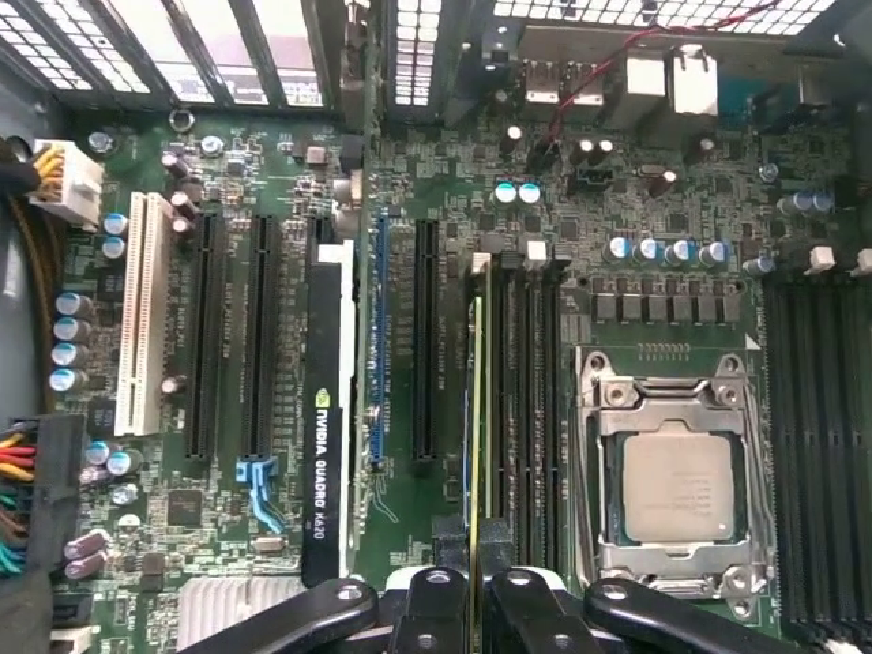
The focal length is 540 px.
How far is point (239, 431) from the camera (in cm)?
19.9
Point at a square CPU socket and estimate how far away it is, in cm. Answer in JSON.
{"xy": [679, 493], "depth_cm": 20.3}
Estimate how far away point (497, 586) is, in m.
0.113
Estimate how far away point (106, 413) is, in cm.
19.1
